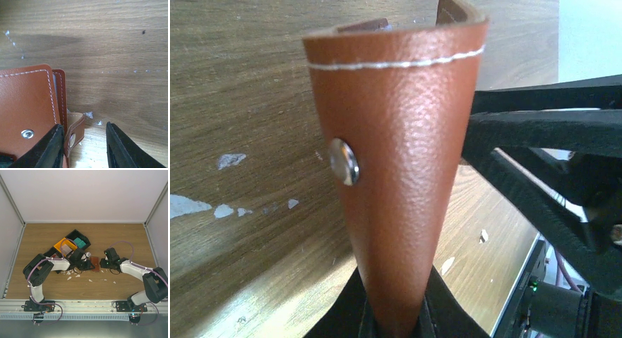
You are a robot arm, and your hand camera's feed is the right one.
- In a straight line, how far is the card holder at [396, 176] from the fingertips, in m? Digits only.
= 0.067
